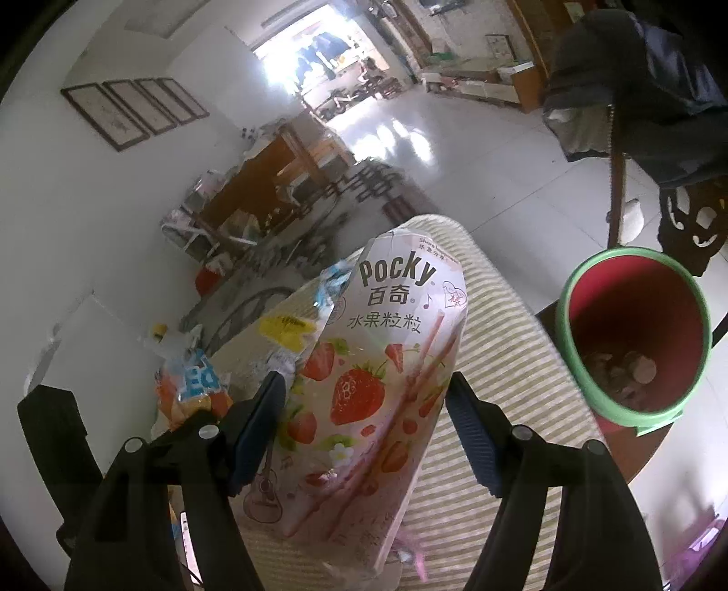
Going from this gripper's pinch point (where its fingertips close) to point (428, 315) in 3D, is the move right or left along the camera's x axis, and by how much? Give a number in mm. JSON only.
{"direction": "right", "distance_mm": 25}

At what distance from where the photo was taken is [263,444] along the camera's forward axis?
0.269ft

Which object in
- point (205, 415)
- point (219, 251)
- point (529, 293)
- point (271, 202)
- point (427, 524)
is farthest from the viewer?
point (219, 251)

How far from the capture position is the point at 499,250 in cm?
116.9

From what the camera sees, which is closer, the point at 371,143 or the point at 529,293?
the point at 529,293

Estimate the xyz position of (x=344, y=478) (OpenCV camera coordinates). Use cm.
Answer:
(-0.7, 5.8, 8.0)

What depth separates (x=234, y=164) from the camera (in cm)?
216.9

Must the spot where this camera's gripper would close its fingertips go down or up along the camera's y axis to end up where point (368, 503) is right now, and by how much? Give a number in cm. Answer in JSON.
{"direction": "down", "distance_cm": 3.0}

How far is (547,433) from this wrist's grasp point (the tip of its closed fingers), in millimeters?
166

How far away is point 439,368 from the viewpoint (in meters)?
0.106

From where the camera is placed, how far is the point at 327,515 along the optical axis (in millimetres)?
75

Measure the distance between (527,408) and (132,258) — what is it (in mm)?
1254

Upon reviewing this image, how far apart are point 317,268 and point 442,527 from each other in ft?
1.431

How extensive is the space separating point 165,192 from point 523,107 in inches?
103.39

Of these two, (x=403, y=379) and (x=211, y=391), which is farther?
(x=211, y=391)

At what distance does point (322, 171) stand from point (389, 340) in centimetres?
73.0

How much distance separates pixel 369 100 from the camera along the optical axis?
4.340 metres

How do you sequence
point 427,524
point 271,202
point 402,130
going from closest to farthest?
1. point 427,524
2. point 271,202
3. point 402,130

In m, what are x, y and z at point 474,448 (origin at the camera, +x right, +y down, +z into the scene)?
(0.037, 0.048, 0.081)

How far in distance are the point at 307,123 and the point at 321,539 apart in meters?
3.650

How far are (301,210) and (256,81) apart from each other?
3.231 m

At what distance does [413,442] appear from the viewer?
0.091m

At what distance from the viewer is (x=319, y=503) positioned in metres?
0.076

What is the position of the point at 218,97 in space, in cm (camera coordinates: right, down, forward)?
(-178.2, -252.8, 232.5)

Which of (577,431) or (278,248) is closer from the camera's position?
(577,431)

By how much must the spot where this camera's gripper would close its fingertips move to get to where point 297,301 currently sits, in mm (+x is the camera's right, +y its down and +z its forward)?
(-117, -45, 343)

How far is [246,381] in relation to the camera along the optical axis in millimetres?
439
